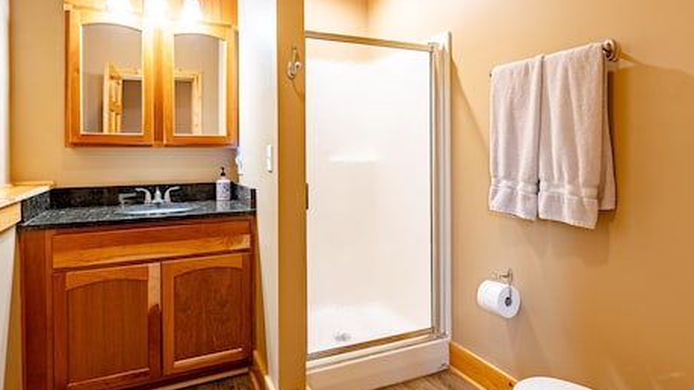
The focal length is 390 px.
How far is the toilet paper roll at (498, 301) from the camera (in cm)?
171.3
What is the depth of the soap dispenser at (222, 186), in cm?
247.5
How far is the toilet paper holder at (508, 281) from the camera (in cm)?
178.1
